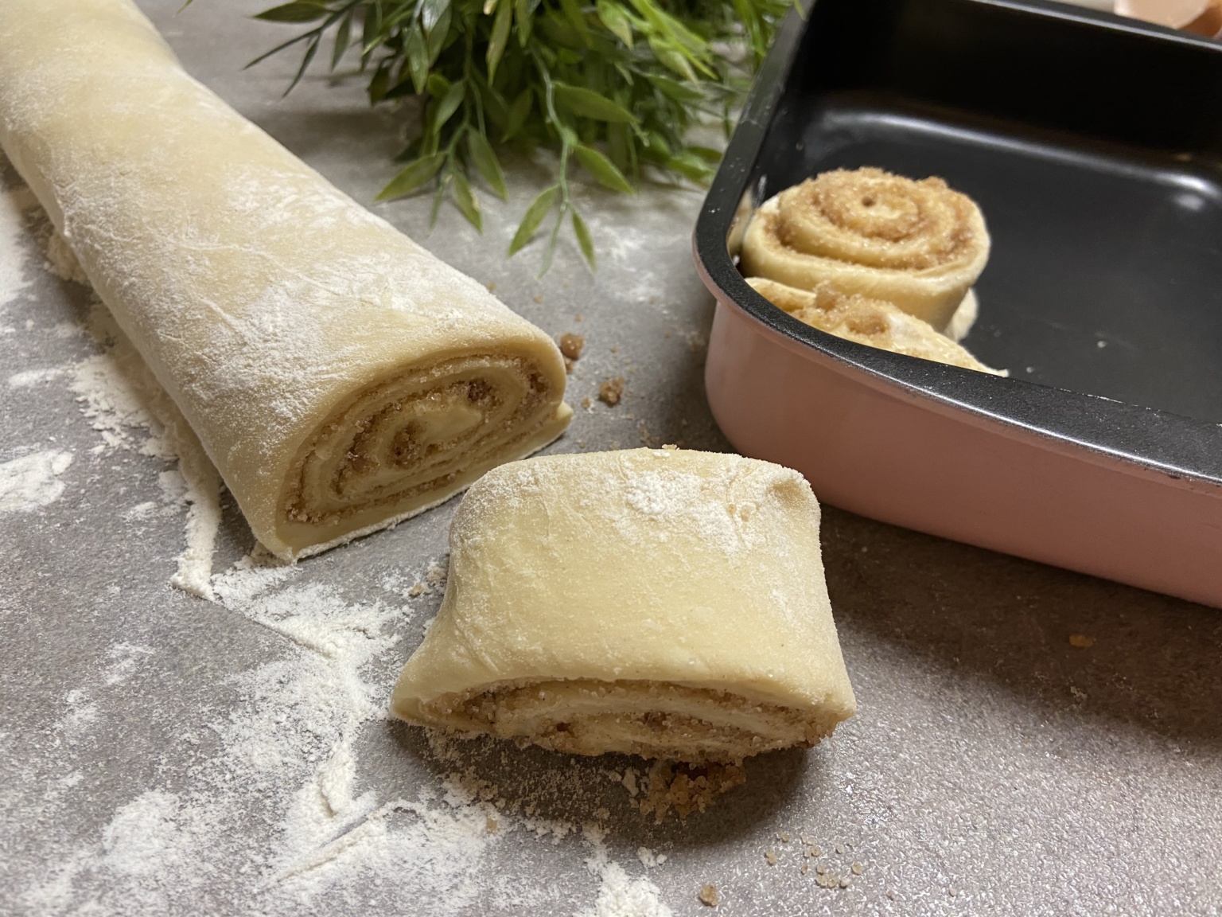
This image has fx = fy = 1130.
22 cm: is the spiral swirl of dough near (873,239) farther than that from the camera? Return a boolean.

true

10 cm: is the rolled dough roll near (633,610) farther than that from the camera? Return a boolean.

true

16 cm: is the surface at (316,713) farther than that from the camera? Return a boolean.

true

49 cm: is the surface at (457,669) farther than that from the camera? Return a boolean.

false

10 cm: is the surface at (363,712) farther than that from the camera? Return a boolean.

true

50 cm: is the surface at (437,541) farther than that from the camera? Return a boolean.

false

